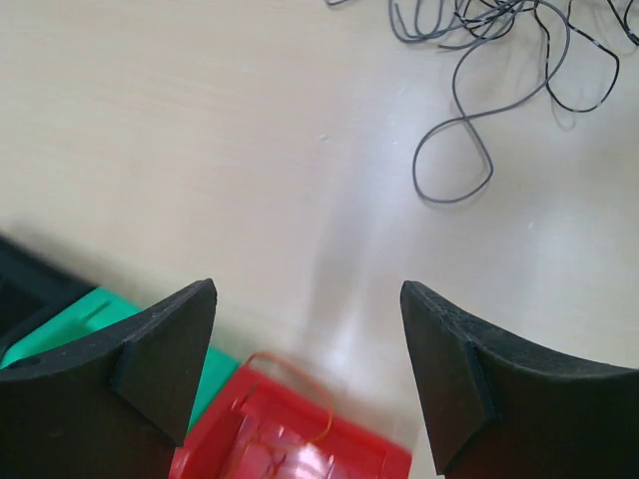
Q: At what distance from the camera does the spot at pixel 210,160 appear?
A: 300 millimeters
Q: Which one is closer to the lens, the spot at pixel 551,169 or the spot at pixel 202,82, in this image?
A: The spot at pixel 551,169
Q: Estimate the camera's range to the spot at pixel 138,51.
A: 322 millimeters
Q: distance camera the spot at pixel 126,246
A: 306 millimeters
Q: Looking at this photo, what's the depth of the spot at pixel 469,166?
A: 266 millimeters
